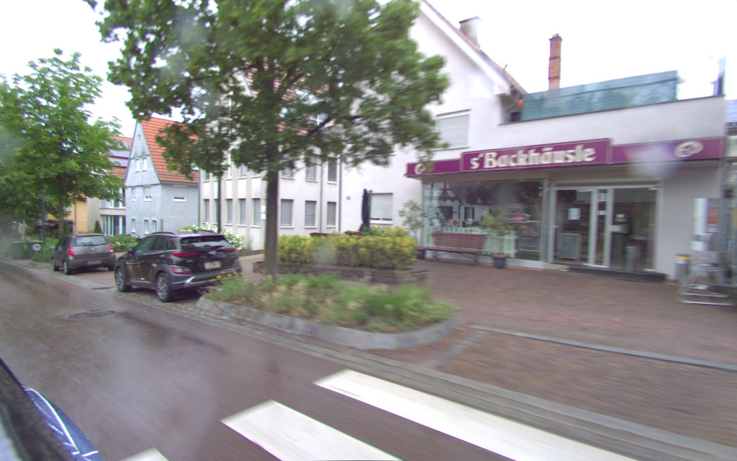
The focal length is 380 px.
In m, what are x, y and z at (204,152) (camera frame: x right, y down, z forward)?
(-3.14, -1.49, 7.61)

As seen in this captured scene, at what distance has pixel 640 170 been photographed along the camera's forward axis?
32.4 feet

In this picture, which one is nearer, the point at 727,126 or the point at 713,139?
the point at 713,139

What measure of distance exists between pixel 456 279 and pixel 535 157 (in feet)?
13.2

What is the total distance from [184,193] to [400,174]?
22.5m

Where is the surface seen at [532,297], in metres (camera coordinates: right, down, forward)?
(3.35, 1.30, 7.53)

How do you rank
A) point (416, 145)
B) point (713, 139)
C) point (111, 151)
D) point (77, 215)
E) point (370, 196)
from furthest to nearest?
point (77, 215) > point (111, 151) > point (370, 196) > point (713, 139) > point (416, 145)

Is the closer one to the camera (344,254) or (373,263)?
(373,263)

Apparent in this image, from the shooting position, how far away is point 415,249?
9.76 metres

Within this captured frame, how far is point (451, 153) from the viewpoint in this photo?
43.8 ft

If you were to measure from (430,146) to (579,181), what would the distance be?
238 inches

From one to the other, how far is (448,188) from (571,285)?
309 inches

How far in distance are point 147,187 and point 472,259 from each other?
1130 inches

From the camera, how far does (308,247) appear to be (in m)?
12.1

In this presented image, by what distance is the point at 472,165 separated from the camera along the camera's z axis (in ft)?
38.0

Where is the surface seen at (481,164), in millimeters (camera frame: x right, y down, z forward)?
(3554, -1873, 11428)

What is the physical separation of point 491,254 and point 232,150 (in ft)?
28.7

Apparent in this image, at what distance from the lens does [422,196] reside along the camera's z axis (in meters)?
14.2

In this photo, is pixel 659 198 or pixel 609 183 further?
pixel 609 183

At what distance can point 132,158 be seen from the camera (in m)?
32.9

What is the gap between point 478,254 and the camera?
12.3 metres

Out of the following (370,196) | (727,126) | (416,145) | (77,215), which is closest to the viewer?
(416,145)

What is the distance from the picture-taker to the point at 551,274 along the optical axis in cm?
986
